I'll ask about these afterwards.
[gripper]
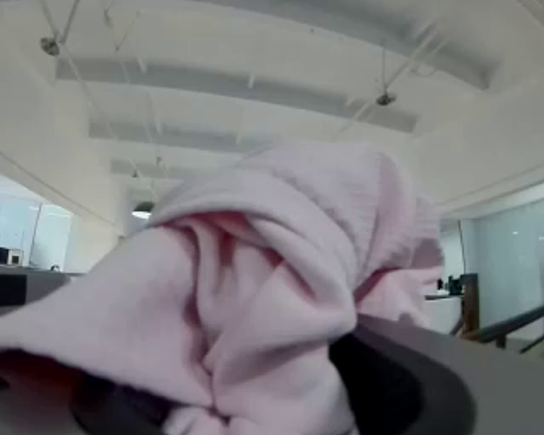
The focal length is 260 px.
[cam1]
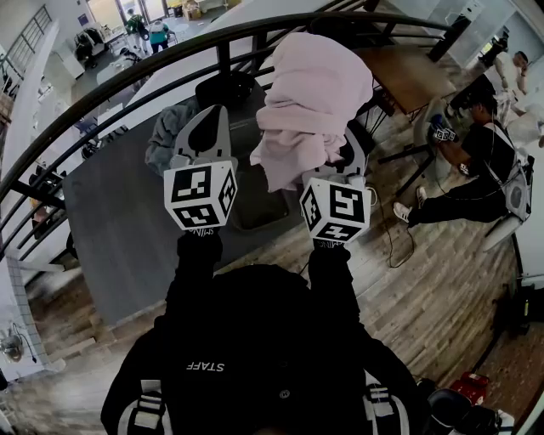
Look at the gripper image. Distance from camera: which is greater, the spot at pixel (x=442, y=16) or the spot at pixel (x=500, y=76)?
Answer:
spot at pixel (x=500, y=76)
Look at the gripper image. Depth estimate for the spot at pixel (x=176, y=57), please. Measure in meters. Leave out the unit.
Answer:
2.75
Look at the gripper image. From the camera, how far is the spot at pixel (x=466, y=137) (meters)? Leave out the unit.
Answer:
3.08
